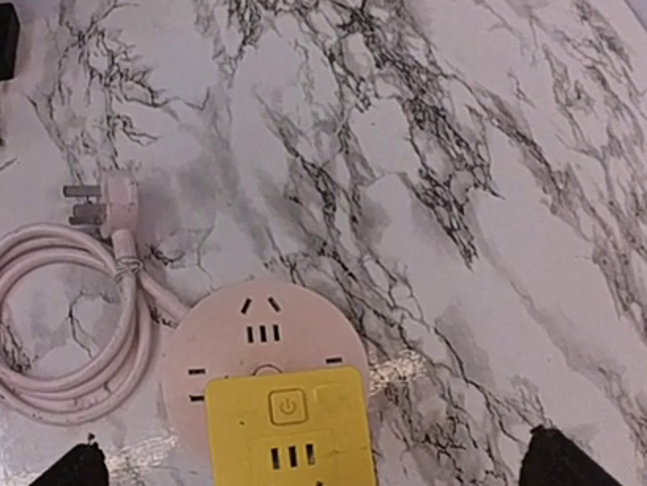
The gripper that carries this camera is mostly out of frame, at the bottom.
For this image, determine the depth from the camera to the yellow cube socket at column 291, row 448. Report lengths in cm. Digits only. 18.2
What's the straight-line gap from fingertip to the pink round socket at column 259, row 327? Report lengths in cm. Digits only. 16.6
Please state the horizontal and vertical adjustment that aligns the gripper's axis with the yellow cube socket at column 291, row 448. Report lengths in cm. left 0.6, down 7.2
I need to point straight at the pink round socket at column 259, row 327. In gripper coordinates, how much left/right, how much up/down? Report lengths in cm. left 2.2, down 8.0
